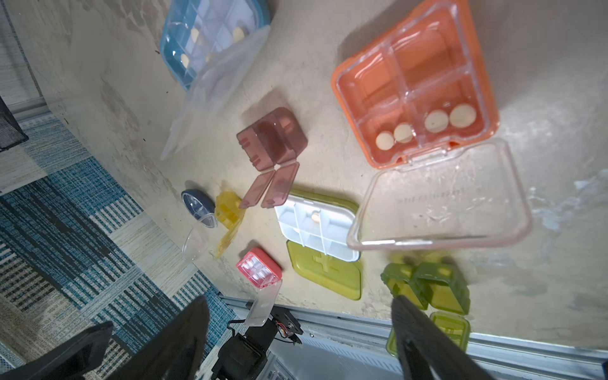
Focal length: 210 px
Is it a move to the right to line the TCP up with the round black box seen at (195, 202)? no
What distance separates the round black box seen at (195, 202) from the camera? Seen from the camera, the round black box seen at (195, 202) lies at a depth of 349 mm.
